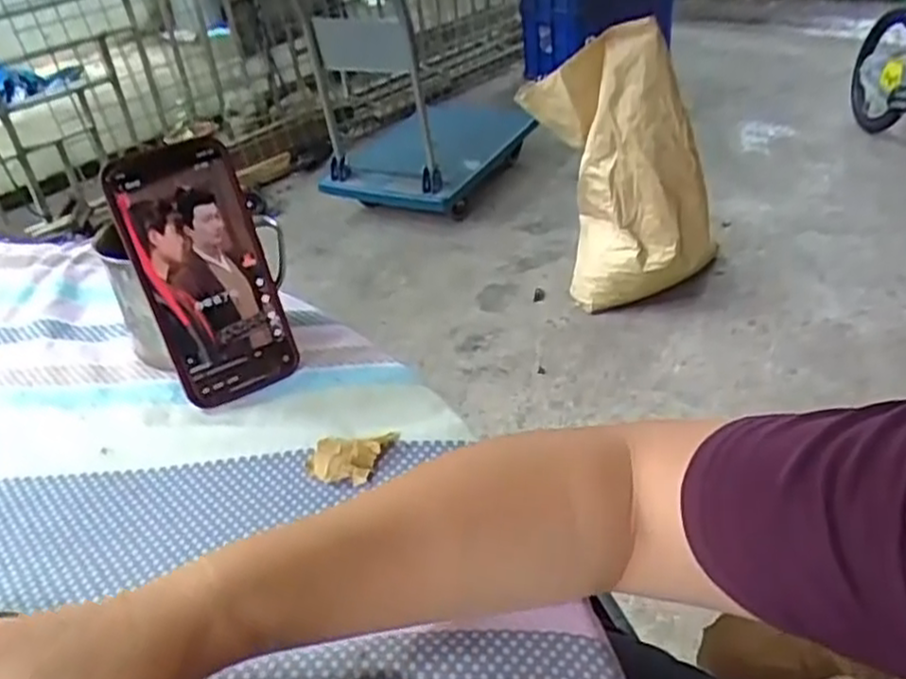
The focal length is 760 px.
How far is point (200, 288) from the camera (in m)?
0.467
